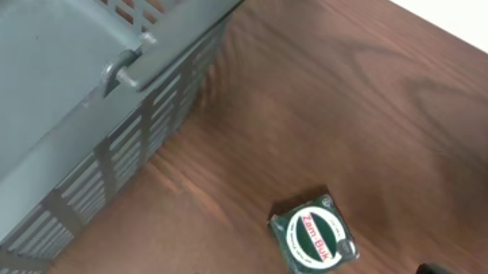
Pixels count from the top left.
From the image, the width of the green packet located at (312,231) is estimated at 6.6 cm.
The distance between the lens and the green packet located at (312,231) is 40.2 cm.
